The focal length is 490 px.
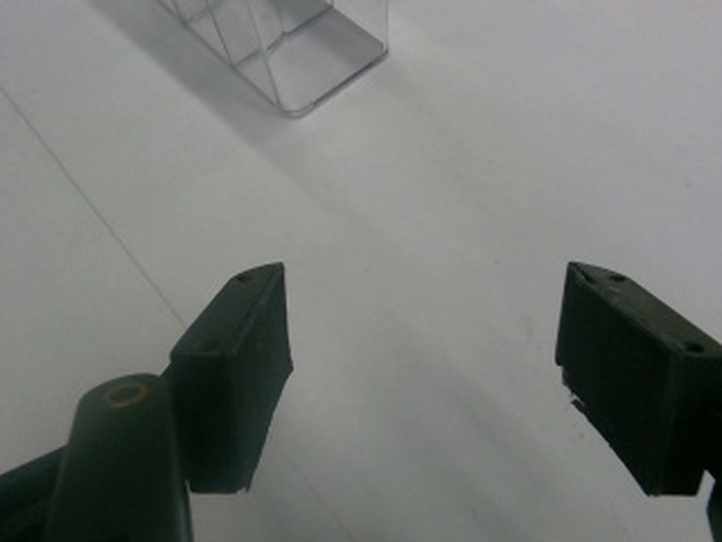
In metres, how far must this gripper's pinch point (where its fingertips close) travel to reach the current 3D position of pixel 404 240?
0.072

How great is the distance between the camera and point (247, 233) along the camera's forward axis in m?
0.188

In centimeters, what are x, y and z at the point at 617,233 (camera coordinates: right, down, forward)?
(9.5, -1.4, 17.7)

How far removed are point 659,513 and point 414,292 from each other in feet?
0.324

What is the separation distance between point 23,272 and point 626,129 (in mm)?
243

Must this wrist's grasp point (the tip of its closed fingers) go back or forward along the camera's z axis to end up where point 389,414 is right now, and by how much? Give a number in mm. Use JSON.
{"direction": "forward", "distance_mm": 44}

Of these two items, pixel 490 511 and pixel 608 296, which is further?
pixel 490 511

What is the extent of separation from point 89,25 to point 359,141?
154mm

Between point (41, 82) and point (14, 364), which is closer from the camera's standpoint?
point (14, 364)

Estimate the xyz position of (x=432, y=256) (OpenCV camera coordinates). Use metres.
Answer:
(0.026, -0.005, 0.178)

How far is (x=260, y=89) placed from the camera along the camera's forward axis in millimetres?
219

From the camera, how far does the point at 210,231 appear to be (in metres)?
0.190

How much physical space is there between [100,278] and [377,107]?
12.9cm

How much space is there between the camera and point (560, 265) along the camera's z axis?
17.3cm

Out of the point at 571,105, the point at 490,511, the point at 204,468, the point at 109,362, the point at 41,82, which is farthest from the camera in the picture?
the point at 41,82

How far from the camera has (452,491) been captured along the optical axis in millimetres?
145

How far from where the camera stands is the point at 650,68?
0.689 feet

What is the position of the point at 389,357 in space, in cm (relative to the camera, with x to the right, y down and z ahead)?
(1.0, 2.9, 16.3)

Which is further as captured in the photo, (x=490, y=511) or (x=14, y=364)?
(x=14, y=364)

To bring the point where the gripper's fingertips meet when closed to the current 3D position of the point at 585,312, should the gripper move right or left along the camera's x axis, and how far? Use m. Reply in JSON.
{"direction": "right", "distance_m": 0.027}

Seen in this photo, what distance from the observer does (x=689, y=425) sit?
0.219 feet

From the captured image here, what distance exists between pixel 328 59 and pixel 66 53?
0.415 ft

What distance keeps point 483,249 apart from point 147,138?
0.484ft

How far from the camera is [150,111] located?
8.57 inches

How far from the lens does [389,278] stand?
6.92 inches

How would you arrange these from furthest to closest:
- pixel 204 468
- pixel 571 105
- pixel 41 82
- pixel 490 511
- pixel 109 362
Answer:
1. pixel 41 82
2. pixel 571 105
3. pixel 109 362
4. pixel 490 511
5. pixel 204 468

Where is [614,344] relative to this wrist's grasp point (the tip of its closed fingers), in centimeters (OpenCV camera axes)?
(2.8, 0.6, -3.3)
